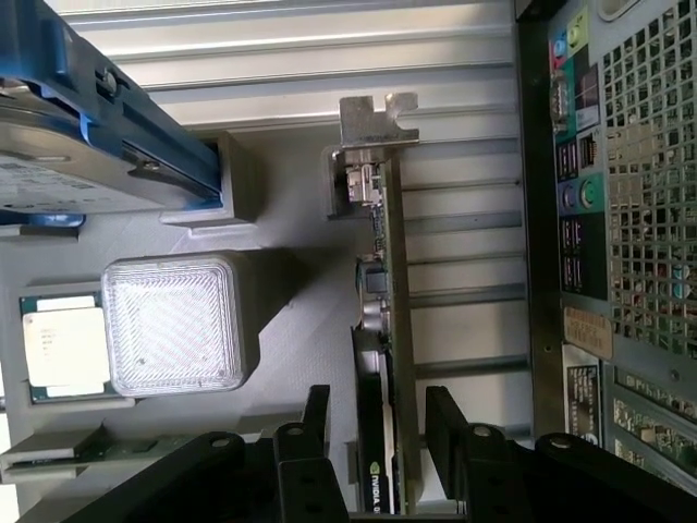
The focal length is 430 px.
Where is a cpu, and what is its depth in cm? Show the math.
Position in the image: (62, 347)
Edge pixels: (59, 295), (73, 398)
Span in the image = √((73 − 59)² + (398 − 295)²) = 104 px
True span ≈ 5.1 cm
Distance = focal length × true span / span in the image = 430 × 5.1 / 104 = 21.1 cm
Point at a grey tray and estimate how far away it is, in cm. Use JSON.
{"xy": [294, 316], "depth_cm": 22.5}
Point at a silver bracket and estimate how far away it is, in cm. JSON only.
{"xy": [378, 118], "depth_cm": 10.5}
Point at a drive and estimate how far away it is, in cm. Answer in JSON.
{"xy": [97, 120], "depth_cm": 9.3}
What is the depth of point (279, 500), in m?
0.081
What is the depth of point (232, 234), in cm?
22.1
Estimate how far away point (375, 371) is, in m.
0.153
